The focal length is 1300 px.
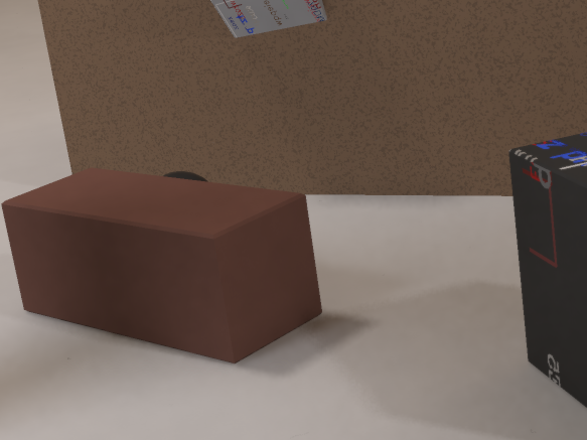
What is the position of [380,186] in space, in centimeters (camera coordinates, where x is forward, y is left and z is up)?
(67.6, -4.5, 1.7)

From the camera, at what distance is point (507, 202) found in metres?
0.638

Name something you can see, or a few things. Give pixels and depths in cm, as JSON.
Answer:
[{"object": "block", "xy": [166, 260], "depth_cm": 50.5}]

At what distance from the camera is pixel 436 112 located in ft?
2.128

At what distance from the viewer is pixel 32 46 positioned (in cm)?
131.8

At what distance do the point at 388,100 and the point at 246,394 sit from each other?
232mm

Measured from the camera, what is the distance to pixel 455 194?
0.660 m

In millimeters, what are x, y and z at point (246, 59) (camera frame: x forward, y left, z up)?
(685, 25, 84)

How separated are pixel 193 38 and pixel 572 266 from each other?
333 millimetres

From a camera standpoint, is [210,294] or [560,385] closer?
[560,385]

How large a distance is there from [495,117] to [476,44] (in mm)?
37

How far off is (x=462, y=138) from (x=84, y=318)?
0.698 feet

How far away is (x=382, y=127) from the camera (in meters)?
0.664

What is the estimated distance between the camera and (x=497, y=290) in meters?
0.534

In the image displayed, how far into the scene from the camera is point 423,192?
667 millimetres

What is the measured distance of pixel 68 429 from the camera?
465 millimetres
